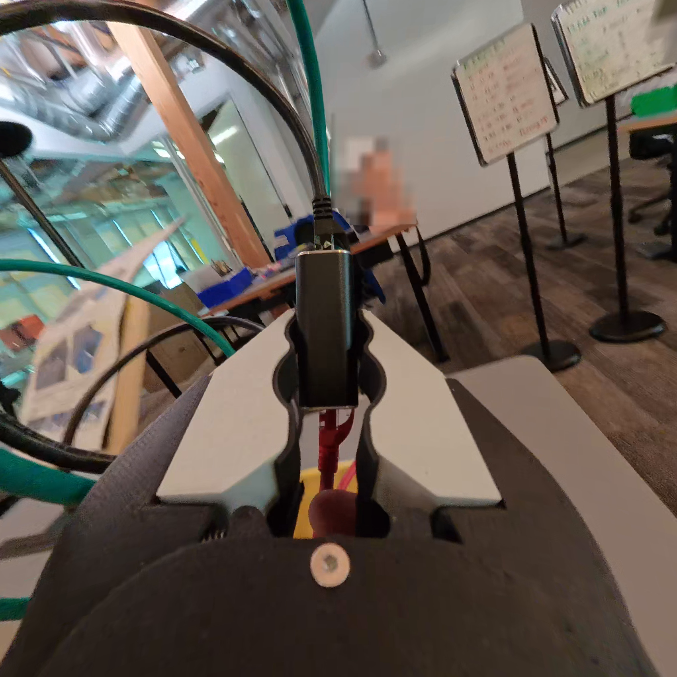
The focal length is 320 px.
Q1. For this image, determine the depth of the small black box-shaped switch @ (x=327, y=327). Use a full sentence.
A1. Along the camera's viewing axis, the small black box-shaped switch @ (x=327, y=327) is 11 cm out.

Q2. quick check: the spot at pixel (x=184, y=554) or the spot at pixel (x=448, y=88) closer to cam? Use a full sentence.
A2. The spot at pixel (x=184, y=554) and the spot at pixel (x=448, y=88) differ in depth, and the closer of them is the spot at pixel (x=184, y=554).

Q3. The spot at pixel (x=159, y=403) further away than the spot at pixel (x=661, y=581)? True or false?
A3. true

Q4. Estimate the camera's range to the spot at pixel (x=654, y=481). Use a full sentence.
A4. The spot at pixel (x=654, y=481) has a depth from the camera of 92 cm.

Q5. Is the spot at pixel (x=523, y=259) nearer the camera than the spot at pixel (x=106, y=196), or is it the reverse? Use a full sentence.
A5. Measured from the camera, the closer of the spot at pixel (x=523, y=259) and the spot at pixel (x=106, y=196) is the spot at pixel (x=523, y=259).

Q6. Could you tell me how far apart the spot at pixel (x=106, y=196) and the small black box-shaped switch @ (x=327, y=327) really are? Use a full sentence.
A6. The direct distance between the spot at pixel (x=106, y=196) and the small black box-shaped switch @ (x=327, y=327) works out to 601 cm.

